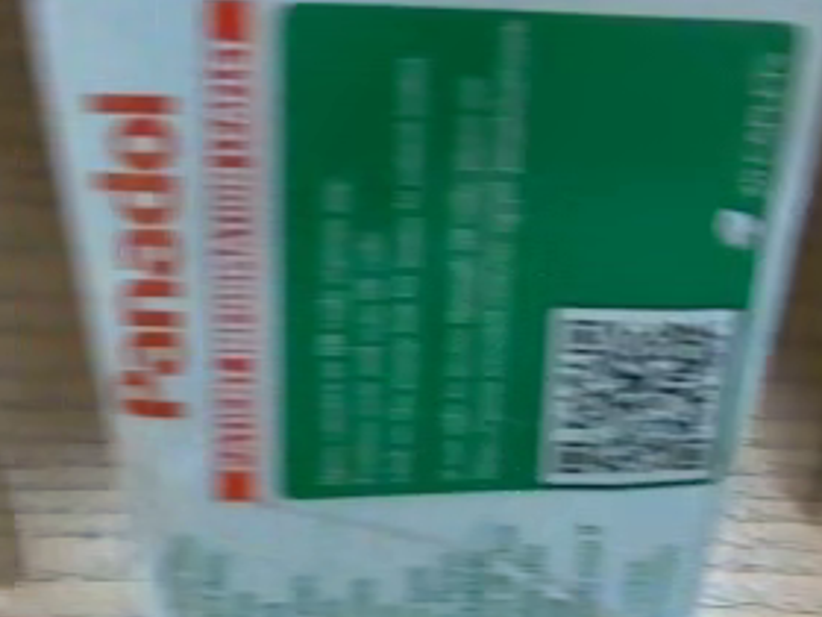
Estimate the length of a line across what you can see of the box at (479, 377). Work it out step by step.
Actual size: about 4.9 cm
Opposite edges: (98, 377), (758, 377)
Size in the image = 758 - 98 = 660 px
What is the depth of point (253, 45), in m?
0.06
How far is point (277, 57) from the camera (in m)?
0.06
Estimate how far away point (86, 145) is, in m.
0.06
